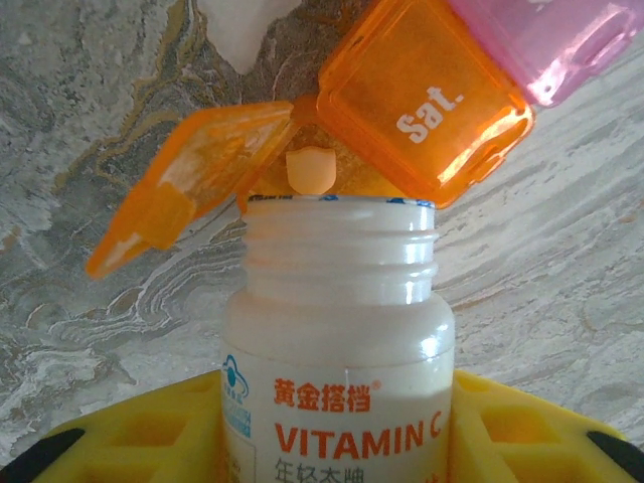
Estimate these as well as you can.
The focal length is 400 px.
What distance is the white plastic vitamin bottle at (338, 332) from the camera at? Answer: about 62 mm
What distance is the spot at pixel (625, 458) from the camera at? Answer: about 62 mm
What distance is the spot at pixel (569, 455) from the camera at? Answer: about 62 mm
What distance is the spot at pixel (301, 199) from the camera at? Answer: about 64 mm
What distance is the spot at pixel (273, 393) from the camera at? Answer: about 63 mm
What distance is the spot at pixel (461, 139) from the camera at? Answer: about 79 mm
